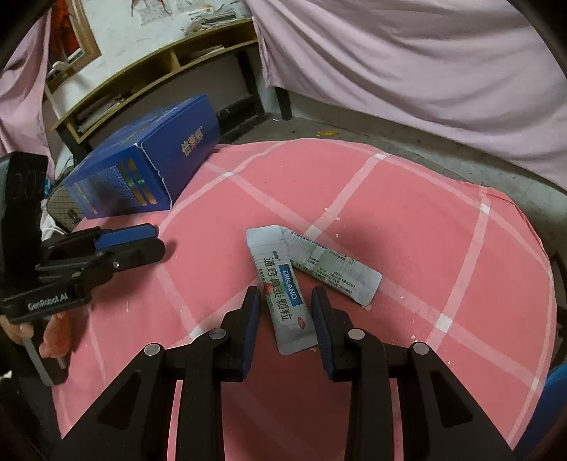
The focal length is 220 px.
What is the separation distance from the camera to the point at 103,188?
0.559 ft

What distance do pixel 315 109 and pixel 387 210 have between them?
1.169m

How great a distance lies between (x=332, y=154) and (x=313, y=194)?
0.054m

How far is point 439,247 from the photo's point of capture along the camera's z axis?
115 millimetres

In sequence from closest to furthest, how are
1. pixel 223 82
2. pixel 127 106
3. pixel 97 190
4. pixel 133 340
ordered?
1. pixel 133 340
2. pixel 97 190
3. pixel 127 106
4. pixel 223 82

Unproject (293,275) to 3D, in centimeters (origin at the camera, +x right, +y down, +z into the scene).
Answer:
(0.7, 2.2, 12.3)

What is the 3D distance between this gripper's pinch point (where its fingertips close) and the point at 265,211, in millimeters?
66

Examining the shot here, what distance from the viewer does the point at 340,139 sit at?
3.317 ft

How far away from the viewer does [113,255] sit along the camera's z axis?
0.111 m

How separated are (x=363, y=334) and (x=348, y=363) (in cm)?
1.4

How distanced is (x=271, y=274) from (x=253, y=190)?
0.083 m

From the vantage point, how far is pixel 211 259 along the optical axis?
0.143 m

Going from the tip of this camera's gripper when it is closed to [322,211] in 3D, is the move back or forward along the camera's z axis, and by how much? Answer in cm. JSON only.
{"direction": "forward", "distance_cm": 2.4}

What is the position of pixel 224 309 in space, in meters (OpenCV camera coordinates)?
(-0.033, 0.043, 0.120)

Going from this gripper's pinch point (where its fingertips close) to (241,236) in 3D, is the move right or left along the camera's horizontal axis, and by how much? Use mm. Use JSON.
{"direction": "left", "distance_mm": 29}

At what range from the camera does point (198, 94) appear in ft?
3.412

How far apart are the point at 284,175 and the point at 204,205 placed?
7.3 cm

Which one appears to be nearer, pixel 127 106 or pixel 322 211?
pixel 322 211

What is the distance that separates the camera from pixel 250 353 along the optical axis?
7.7 cm

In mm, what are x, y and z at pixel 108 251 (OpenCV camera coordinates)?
(-113, 10, 109)

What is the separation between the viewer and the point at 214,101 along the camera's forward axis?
114.4 centimetres

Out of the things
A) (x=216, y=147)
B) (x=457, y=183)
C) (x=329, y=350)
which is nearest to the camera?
(x=329, y=350)

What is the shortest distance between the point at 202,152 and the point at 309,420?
0.825 ft

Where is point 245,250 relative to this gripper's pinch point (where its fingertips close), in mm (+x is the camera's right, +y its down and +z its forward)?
(-25, -27, 16)

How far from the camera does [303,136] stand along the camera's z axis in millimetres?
1093

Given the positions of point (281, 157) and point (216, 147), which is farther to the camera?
point (216, 147)

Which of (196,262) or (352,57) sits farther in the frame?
(352,57)
